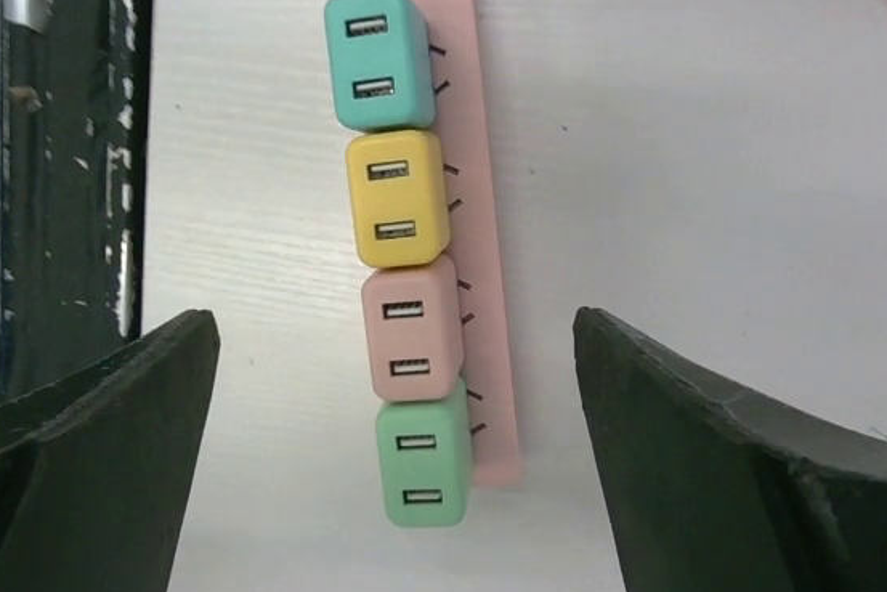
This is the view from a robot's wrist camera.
Which object is more distant from the gripper's fingertips, the teal plug at pixel column 376, row 23 or the adapter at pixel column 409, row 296? -> the teal plug
Estimate from the photo: is the yellow plug at pixel column 395, row 164 more than 0.1 m from the gripper's fingertips in a straight line? Yes or no? -> no
